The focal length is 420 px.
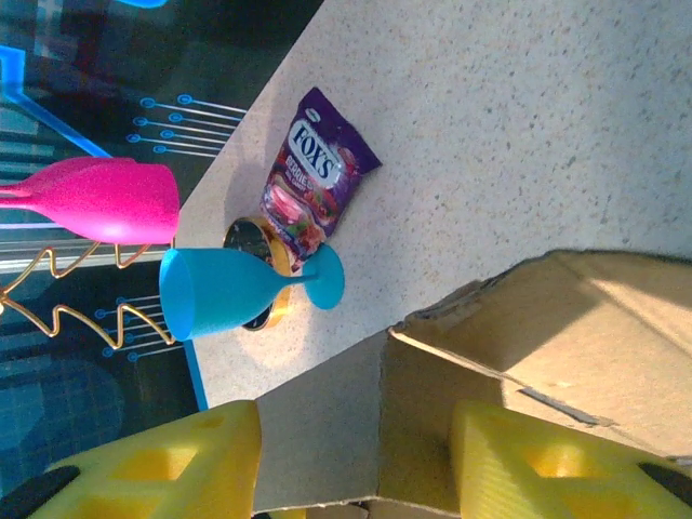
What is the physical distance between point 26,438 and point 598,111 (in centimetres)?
84.8

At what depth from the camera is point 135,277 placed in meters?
0.846

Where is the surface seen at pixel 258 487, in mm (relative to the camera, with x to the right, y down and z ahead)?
(-26, 66, 124)

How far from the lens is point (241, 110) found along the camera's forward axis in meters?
0.573

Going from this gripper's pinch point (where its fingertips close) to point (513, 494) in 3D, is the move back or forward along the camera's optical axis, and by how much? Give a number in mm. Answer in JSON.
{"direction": "back", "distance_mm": 34}

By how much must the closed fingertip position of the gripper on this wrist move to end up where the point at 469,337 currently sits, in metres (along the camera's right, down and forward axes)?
(0.027, -0.017, 0.005)

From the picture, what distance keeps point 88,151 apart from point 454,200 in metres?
0.491

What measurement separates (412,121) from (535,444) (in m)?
0.339

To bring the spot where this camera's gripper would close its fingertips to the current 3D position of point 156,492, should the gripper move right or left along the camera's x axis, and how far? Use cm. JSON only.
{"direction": "left", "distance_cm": 2.8}

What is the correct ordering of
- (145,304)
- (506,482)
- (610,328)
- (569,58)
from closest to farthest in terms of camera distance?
(506,482), (610,328), (569,58), (145,304)

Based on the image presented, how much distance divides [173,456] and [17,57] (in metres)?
0.497

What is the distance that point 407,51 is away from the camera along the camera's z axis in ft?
1.209

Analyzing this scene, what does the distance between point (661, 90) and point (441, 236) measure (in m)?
0.173

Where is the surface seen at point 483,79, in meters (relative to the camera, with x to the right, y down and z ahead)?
(0.103, -0.139, 0.318)

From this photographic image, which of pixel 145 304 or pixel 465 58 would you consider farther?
pixel 145 304

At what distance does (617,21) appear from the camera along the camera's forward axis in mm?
251

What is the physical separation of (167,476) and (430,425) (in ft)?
0.173

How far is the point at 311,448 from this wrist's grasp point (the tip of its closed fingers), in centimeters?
2.0

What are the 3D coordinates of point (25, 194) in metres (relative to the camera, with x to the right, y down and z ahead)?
(-0.286, -0.062, 0.372)

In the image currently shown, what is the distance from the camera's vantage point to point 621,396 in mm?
115

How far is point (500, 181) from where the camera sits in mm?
316

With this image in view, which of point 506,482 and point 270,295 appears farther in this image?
point 270,295

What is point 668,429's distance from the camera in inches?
5.18

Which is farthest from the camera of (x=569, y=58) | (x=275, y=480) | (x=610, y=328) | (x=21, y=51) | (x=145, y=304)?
(x=145, y=304)

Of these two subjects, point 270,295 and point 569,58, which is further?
point 270,295

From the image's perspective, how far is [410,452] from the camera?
0.086 meters

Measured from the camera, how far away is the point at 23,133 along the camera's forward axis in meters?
0.494
